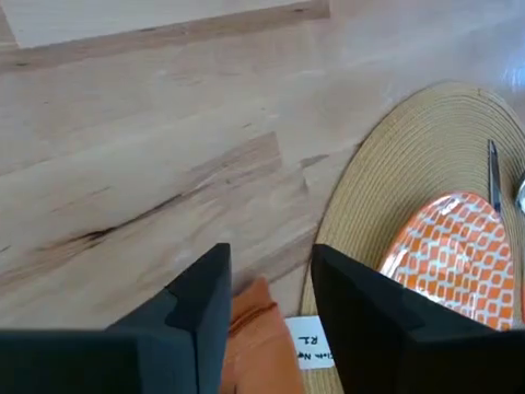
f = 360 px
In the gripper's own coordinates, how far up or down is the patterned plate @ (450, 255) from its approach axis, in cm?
The gripper's vertical error to the patterned plate @ (450, 255), expressed in its own frame, is 9 cm down.
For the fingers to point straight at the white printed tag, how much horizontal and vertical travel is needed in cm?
Go 3 cm to the right and 12 cm down.
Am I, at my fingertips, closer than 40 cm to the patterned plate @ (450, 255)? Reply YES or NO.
YES.
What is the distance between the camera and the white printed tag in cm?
The depth is 23 cm.
